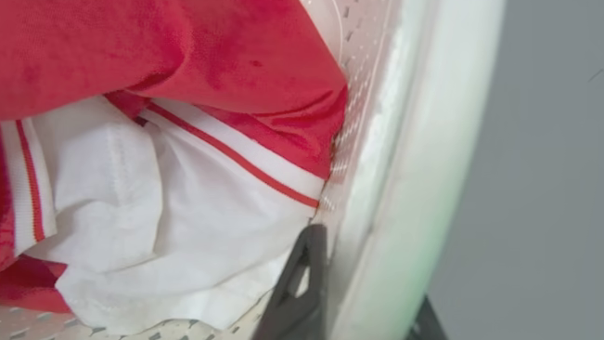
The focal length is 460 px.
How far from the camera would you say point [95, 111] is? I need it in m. Approx. 0.188 m
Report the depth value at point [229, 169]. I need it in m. Approx. 0.203 m
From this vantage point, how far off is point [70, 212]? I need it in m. Approx. 0.192 m
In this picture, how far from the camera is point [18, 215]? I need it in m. Approx. 0.178 m
